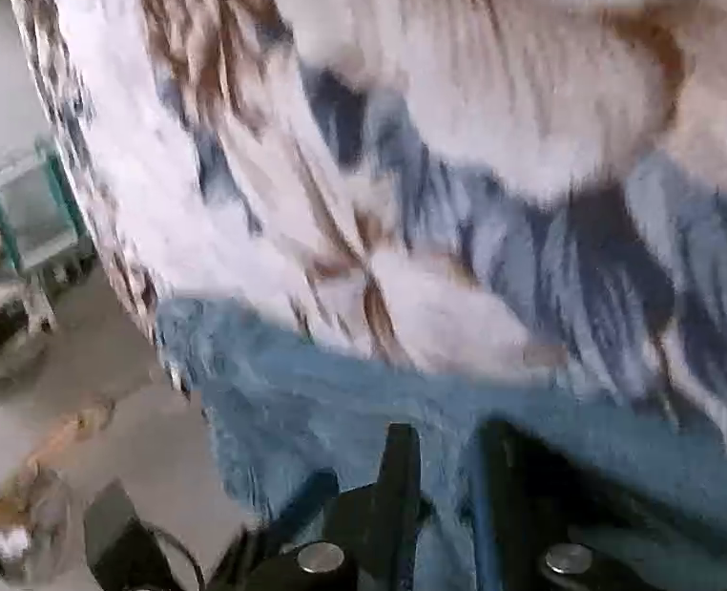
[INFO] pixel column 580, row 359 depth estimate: 148 millimetres.
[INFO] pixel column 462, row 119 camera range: 135 millimetres.
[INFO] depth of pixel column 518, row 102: 121 millimetres.
